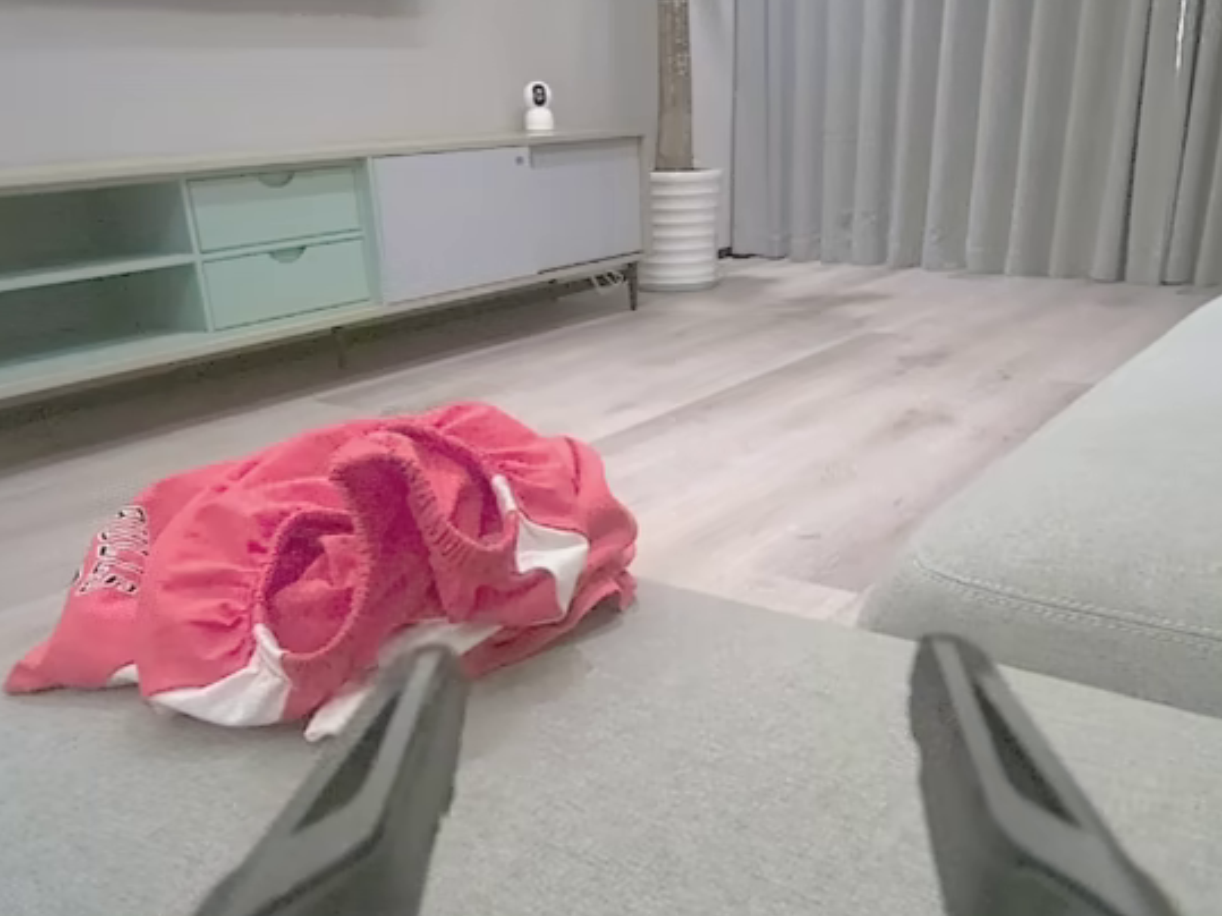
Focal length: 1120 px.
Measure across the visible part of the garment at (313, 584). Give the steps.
True size ≈ 27.8 cm
Endpoints: (6, 685), (609, 488)
Size in the image = √((609 - 6)² + (685 - 488)²) = 634 px
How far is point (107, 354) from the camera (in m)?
2.121
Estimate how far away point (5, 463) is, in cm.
207.6
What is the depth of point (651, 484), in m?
1.847
